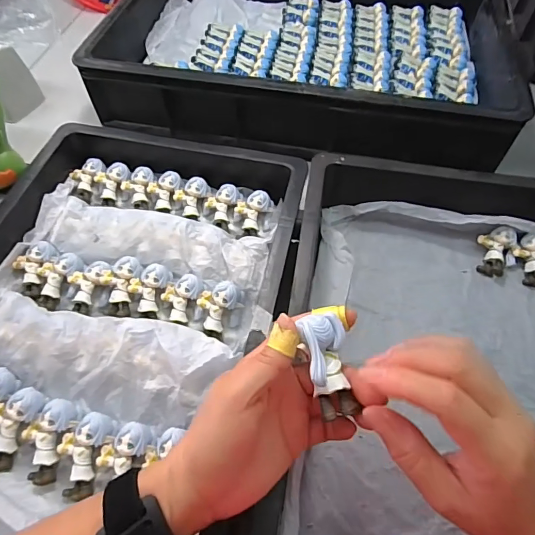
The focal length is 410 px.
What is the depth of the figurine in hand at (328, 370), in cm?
24.9
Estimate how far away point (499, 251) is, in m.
0.475
